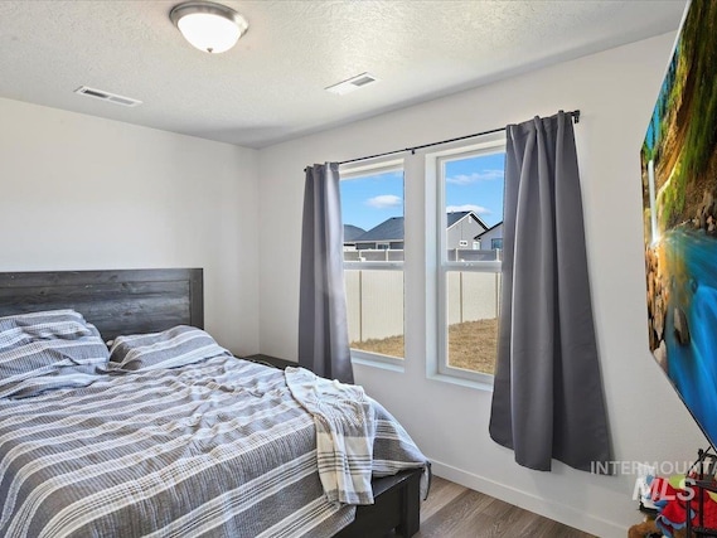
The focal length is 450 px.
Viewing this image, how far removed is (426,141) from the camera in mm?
2938

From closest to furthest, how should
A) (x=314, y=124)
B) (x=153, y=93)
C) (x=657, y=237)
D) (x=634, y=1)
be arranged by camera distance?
1. (x=657, y=237)
2. (x=634, y=1)
3. (x=153, y=93)
4. (x=314, y=124)

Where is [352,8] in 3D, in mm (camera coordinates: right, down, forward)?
(-27, -1058, 1816)

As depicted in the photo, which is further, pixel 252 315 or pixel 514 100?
pixel 252 315

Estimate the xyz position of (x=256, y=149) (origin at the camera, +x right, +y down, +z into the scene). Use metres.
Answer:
(-0.95, -1.12, 4.14)

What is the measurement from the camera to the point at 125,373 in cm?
268

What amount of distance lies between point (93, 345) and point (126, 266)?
82cm

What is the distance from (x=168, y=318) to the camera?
3.47m

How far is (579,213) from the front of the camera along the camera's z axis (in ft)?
7.56

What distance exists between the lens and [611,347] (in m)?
2.25

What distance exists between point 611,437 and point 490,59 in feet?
6.55

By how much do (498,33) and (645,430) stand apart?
1970mm

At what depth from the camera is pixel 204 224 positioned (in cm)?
376

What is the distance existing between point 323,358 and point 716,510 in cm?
244

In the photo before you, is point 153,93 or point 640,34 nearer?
point 640,34

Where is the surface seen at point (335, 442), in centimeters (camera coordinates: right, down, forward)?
(-10, 75, 193)

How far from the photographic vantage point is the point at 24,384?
2235 mm

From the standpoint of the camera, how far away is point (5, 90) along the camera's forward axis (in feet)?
8.53

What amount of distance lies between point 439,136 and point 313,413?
187cm

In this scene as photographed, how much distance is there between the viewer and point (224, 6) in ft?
5.79

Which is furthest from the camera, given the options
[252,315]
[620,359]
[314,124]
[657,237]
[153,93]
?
[252,315]

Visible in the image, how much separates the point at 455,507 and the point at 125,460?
1833mm

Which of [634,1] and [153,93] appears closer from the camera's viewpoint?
[634,1]
